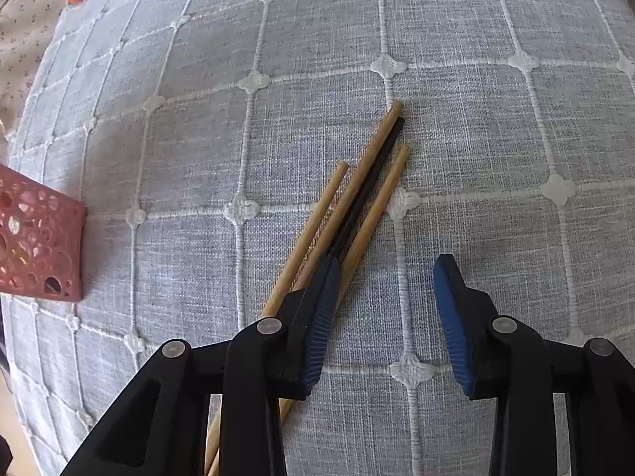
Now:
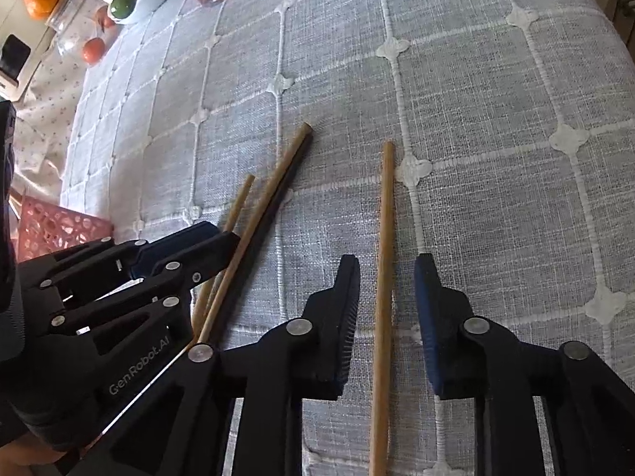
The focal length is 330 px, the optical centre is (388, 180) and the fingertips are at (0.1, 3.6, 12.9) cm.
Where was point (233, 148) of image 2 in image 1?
[315, 131]
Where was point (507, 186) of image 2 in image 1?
[630, 211]
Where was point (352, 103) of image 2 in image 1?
[488, 109]
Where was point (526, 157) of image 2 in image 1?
out of view
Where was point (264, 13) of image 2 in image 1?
out of view
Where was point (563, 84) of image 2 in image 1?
out of view
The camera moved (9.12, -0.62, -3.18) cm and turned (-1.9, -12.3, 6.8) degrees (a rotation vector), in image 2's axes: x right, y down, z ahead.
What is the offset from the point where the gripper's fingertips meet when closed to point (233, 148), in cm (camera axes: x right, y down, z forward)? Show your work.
In image 1: (315, 131)
Lens distortion: too large to triangulate
Estimated depth ≈ 18.5 cm
Right of the camera ≈ -9.5 cm
Down from the camera ≈ -1.9 cm
From the fingertips = (right, down, depth) - fingertips = (-9.5, -1.9, 18.5) - (0.1, 3.6, 12.9) = (-9.6, -5.5, 5.6) cm
Between the fingers? no
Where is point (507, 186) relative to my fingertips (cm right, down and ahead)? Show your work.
In image 1: (630, 211)
Lens distortion: too large to triangulate
Estimated depth ≈ 13.0 cm
Right of the camera ≈ 4.9 cm
Down from the camera ≈ 0.2 cm
From the fingertips = (right, down, depth) - fingertips = (4.9, 0.2, 13.0) - (0.1, 3.6, 12.9) = (4.8, -3.4, 0.1) cm
Between the fingers? no
